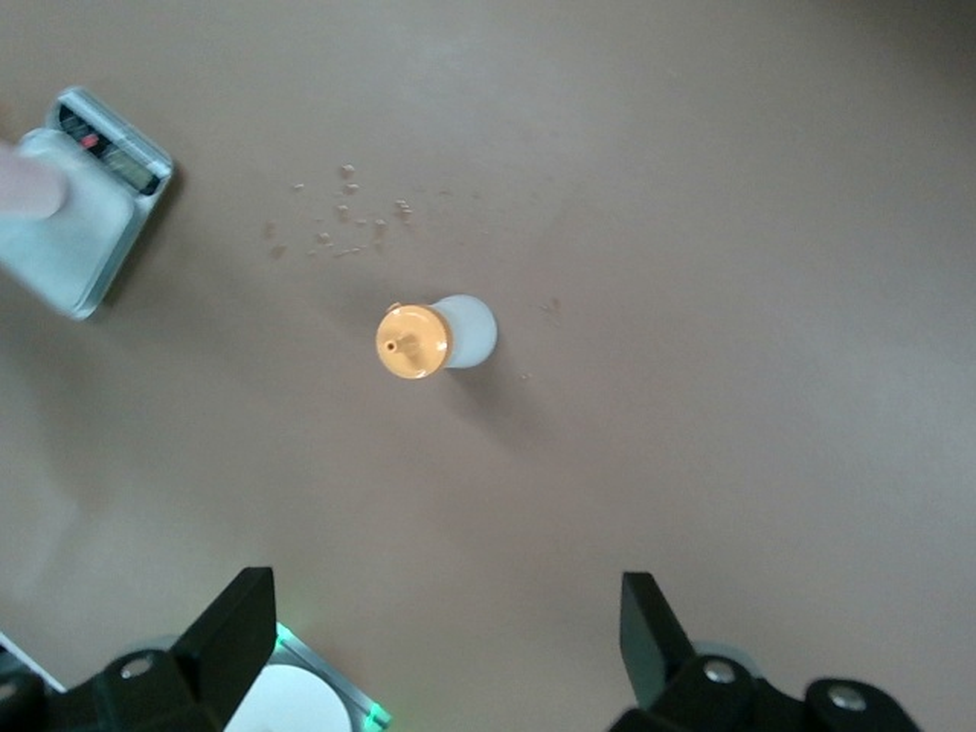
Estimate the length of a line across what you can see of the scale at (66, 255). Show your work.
Actual size ≈ 20.4 cm
Edges: (23, 284), (120, 118)
Size in the image = √((120 − 23)² + (284 − 118)²) = 192 px
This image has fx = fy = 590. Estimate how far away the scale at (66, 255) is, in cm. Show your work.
Distance from the camera = focal length × actual size ÷ size in the image = 590 × 20.4 ÷ 192 = 62.7 cm
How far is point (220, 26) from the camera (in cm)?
58.6
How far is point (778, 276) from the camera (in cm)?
52.1
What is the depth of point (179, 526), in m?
0.662
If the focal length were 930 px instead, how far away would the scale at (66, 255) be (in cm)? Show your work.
Distance from the camera = focal length × actual size ÷ size in the image = 930 × 20.4 ÷ 192 = 98.8 cm
